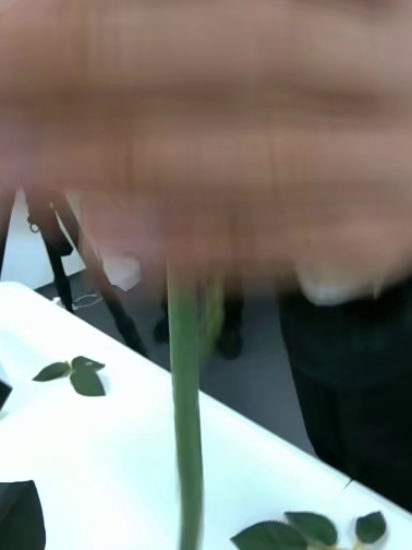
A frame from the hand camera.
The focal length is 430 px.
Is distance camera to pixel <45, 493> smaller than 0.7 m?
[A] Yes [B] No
[A]

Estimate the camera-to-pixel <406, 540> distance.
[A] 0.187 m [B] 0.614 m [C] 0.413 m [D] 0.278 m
[C]

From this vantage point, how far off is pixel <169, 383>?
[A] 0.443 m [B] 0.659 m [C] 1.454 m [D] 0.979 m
[B]

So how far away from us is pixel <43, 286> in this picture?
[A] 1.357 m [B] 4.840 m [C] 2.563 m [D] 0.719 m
[C]

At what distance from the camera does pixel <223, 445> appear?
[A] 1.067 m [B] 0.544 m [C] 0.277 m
[B]

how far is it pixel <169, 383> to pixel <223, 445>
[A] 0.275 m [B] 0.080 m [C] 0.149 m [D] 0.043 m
[C]

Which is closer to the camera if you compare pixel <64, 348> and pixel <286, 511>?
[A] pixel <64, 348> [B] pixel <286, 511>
[B]

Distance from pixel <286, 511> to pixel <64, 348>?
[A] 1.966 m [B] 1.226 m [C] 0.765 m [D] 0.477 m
[D]

